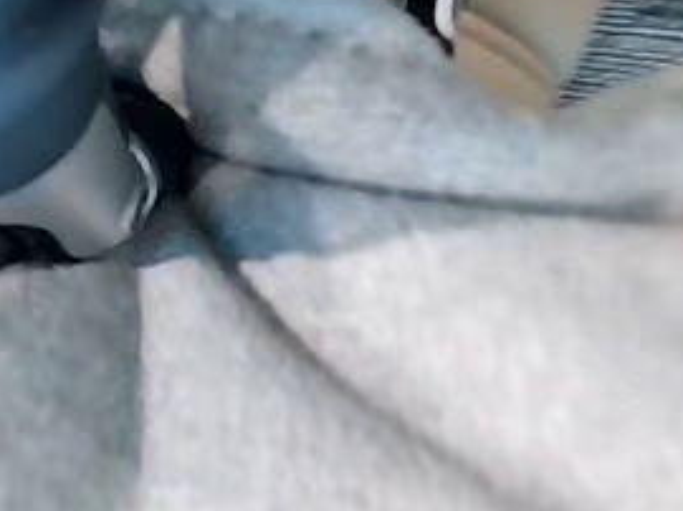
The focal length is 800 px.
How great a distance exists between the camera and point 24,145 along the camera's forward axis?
0.225ft

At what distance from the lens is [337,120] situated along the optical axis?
0.09m

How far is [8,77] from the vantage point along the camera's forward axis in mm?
60

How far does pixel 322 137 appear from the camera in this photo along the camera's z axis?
0.09 m

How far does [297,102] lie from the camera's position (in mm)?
90

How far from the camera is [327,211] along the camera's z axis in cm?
9.2

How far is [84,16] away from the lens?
64mm

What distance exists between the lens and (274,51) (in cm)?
9.0

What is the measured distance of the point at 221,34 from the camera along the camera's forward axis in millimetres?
91
